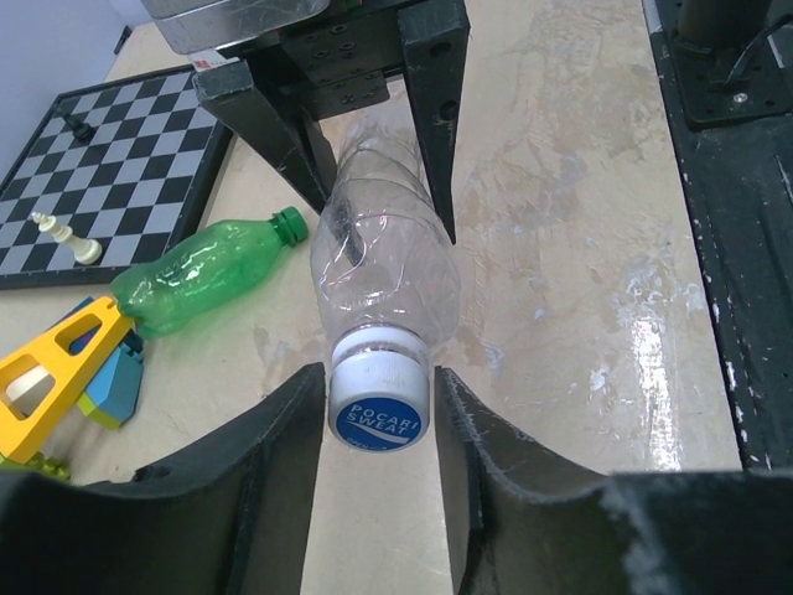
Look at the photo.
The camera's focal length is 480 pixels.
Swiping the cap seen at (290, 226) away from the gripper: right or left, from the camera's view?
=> Left.
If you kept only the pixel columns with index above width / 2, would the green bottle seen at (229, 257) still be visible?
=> No.
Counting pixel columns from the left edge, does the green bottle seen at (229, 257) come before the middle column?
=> Yes.
